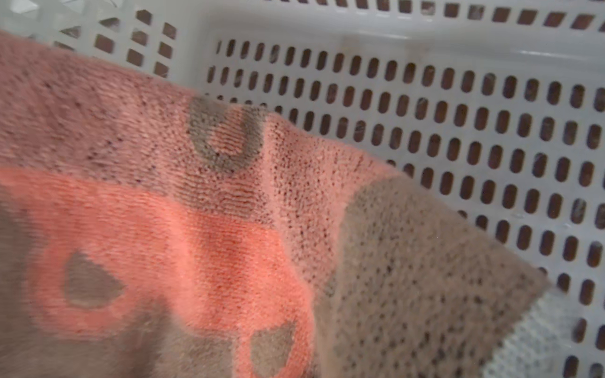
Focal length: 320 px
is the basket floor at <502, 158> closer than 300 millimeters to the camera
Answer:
Yes
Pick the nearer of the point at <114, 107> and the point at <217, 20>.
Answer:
The point at <114, 107>.
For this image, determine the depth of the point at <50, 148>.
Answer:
102 millimeters or so.
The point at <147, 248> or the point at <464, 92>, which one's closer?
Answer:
Pretty sure it's the point at <147, 248>.
